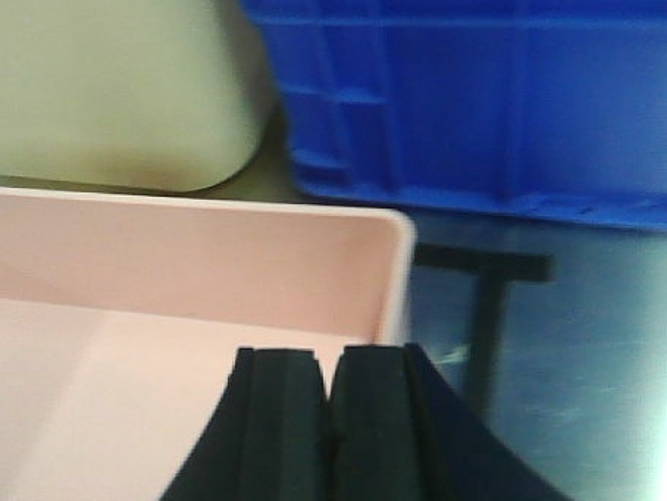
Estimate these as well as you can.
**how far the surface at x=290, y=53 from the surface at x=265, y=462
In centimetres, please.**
Approximately 30.5cm

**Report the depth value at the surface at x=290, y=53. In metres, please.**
Approximately 0.364m

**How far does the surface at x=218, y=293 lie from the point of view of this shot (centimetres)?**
Approximately 37.6cm

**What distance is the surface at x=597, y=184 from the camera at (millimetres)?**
Approximately 391mm

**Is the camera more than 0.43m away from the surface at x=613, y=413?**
No

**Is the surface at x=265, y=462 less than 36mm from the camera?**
No

